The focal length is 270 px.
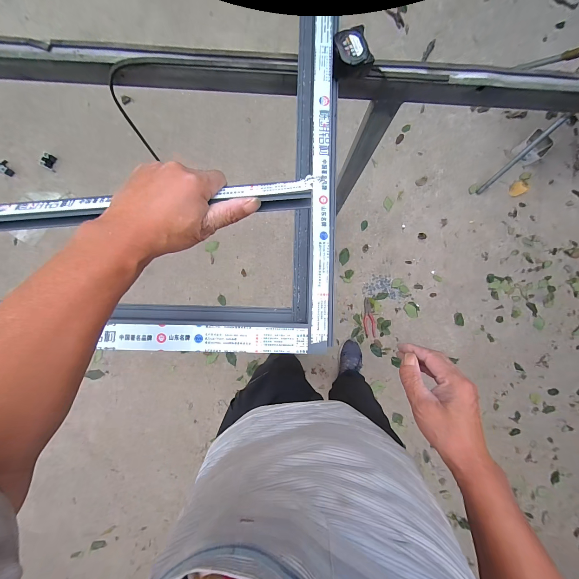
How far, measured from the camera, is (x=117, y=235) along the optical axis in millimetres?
249

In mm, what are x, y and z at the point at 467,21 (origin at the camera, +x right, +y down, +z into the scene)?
(904, -1362, 1364)

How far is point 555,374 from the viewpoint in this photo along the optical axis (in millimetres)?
1392

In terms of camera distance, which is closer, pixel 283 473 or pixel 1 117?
pixel 283 473

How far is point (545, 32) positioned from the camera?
4.681 ft

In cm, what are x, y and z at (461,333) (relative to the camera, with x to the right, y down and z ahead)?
(86.6, 22.1, 135.3)

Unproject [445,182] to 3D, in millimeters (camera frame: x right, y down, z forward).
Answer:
(795, -544, 1368)

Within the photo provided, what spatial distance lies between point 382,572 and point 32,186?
184.0 centimetres

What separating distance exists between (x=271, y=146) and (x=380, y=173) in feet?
1.871

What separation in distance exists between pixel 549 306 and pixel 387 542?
1754mm

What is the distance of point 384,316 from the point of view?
4.409ft

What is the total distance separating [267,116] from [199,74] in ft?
3.052

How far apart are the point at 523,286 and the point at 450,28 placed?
4.527 ft

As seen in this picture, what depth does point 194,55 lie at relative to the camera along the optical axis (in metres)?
0.482

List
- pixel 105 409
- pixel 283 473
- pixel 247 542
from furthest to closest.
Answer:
pixel 105 409 > pixel 283 473 > pixel 247 542

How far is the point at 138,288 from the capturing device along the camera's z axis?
1.278 metres

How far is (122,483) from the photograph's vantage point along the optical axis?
1.273 metres

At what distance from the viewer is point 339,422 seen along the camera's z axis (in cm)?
37.0

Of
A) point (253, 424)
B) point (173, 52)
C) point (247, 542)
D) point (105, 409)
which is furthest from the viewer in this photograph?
point (105, 409)

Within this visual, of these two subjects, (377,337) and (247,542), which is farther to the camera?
(377,337)

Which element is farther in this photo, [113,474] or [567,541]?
[567,541]

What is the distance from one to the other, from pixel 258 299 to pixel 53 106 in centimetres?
134.3

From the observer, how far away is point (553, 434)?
1398 mm
